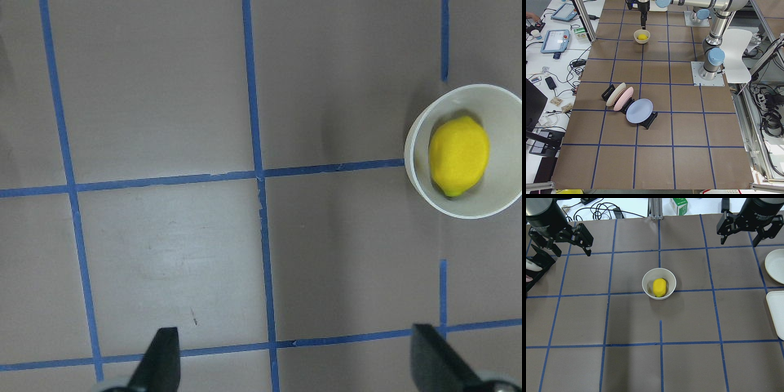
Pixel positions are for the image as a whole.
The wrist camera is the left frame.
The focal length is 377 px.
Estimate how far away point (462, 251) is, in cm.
51.8
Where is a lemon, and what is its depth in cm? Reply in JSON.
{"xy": [458, 156], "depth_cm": 43.9}
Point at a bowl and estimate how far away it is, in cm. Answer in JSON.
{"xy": [424, 175], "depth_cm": 49.5}
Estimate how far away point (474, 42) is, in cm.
47.4
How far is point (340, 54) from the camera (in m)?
0.47
